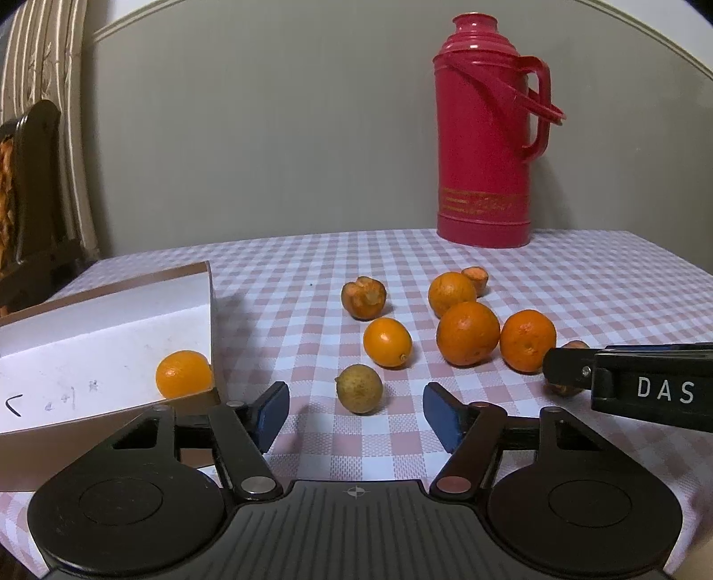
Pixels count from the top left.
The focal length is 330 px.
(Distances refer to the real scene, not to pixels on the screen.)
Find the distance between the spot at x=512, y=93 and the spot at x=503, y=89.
13 mm.
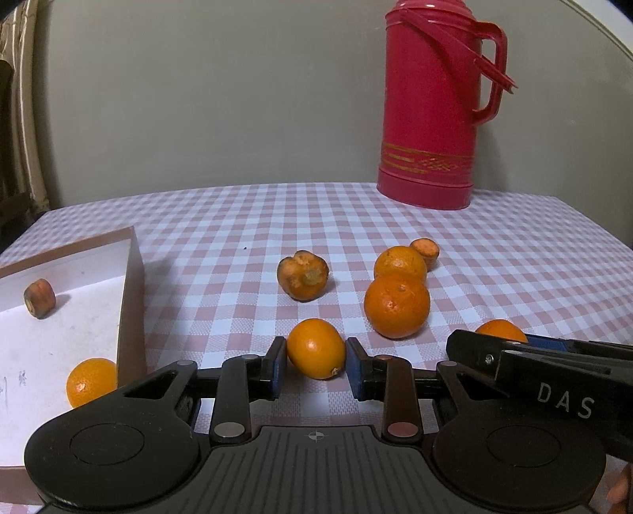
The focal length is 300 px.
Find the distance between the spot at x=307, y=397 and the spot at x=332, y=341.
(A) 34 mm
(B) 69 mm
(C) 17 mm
(A)
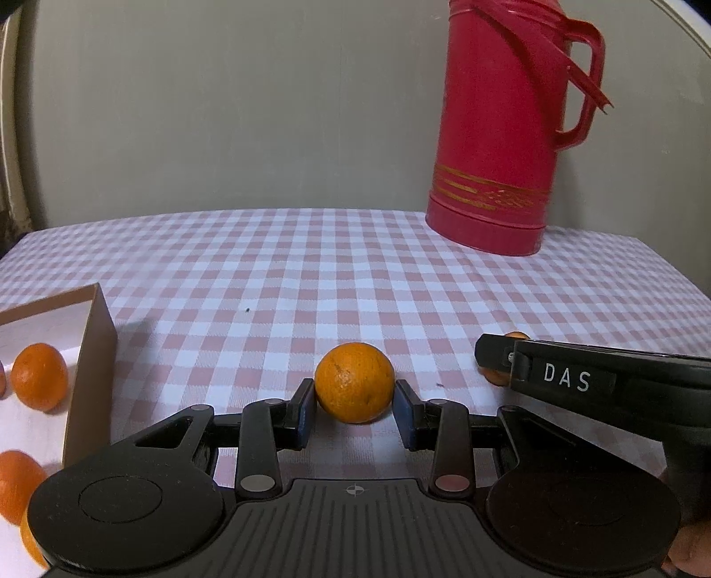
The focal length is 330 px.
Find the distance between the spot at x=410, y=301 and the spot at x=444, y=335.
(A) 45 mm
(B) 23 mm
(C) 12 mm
(A)
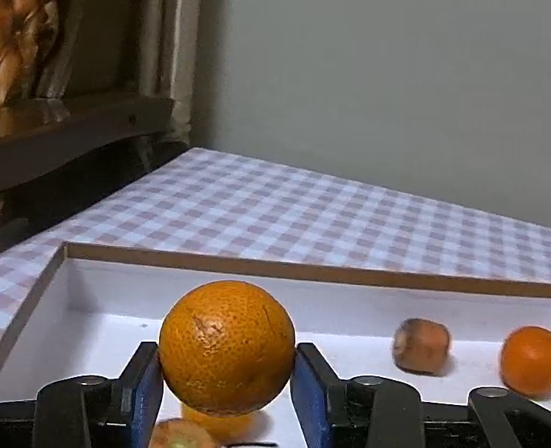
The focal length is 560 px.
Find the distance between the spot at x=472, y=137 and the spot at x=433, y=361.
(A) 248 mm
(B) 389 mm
(B)
